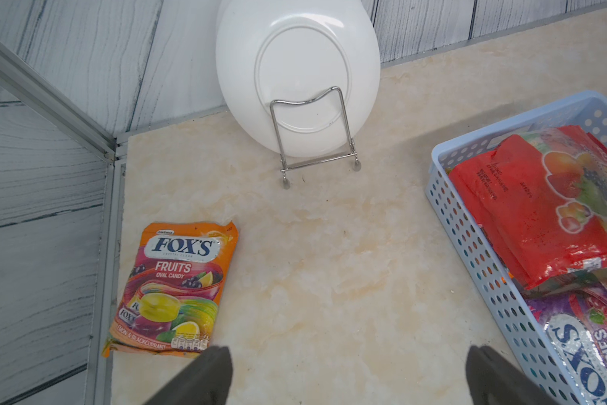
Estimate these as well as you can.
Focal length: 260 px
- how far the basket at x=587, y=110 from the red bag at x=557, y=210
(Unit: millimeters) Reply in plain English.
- Straight line: 214mm.
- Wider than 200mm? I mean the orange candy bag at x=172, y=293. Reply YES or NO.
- NO
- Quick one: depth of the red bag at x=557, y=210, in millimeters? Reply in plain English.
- It's about 234mm away.
